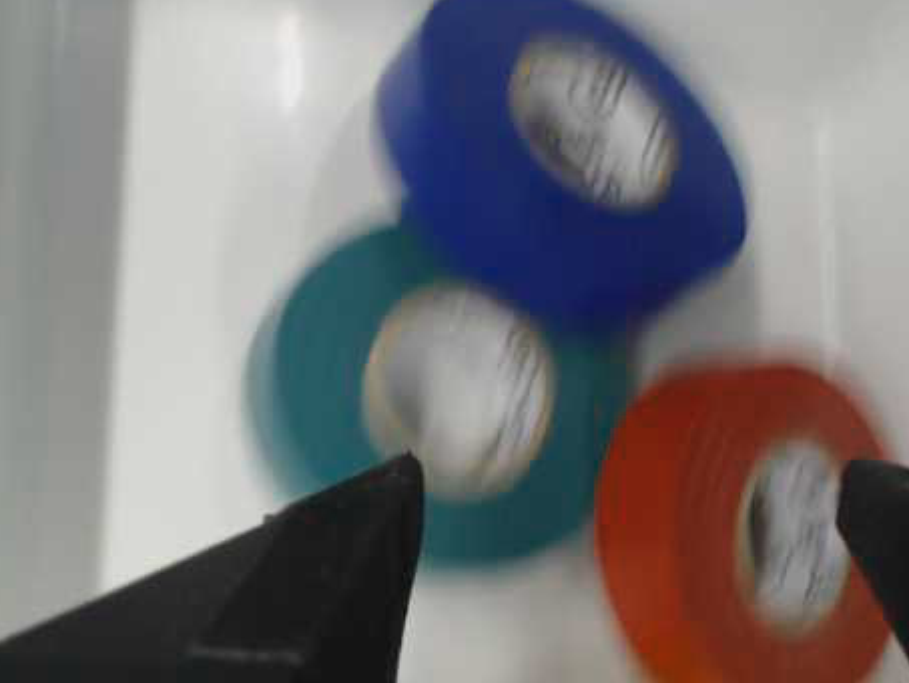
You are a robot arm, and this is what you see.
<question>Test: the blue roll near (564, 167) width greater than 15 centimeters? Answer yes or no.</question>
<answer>no</answer>
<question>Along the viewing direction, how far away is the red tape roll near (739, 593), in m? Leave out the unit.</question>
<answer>0.240</answer>
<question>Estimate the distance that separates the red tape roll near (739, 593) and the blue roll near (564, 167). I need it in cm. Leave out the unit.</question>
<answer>8.4</answer>
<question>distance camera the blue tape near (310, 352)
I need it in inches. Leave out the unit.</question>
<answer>9.0</answer>
